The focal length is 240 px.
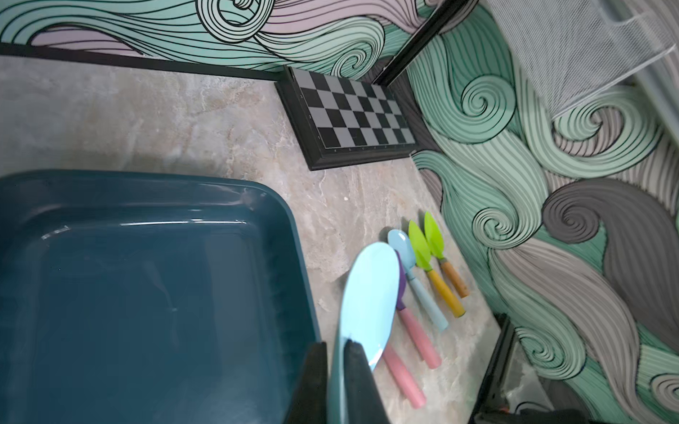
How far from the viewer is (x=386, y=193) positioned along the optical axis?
0.53 m

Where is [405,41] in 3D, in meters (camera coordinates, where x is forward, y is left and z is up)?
(0.615, -0.165, 0.401)

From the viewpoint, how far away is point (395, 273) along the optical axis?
4.67 inches

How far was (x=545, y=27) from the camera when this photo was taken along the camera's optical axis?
44.6 centimetres

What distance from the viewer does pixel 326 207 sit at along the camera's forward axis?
41.2 cm

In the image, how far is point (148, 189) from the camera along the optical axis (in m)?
0.22

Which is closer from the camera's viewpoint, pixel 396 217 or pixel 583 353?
pixel 396 217

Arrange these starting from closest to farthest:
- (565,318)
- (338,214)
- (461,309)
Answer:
(338,214) → (461,309) → (565,318)

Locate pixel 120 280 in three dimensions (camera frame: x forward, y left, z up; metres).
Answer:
(0.225, 0.209, -0.062)

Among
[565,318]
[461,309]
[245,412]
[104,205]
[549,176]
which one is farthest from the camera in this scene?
[565,318]

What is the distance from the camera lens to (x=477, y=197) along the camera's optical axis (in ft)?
2.17

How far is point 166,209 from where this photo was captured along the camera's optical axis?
0.819 feet

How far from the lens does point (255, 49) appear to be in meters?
0.41

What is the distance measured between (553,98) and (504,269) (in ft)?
1.31

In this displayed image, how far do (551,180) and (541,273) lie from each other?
219 millimetres

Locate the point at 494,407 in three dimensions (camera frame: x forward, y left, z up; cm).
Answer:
(49.3, -31.3, -37.2)

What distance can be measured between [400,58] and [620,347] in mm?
823

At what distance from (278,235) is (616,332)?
77.5cm

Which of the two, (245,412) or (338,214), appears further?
(338,214)

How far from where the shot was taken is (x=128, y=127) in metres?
0.28

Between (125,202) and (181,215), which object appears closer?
(125,202)

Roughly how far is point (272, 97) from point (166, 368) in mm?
393

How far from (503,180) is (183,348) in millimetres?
708
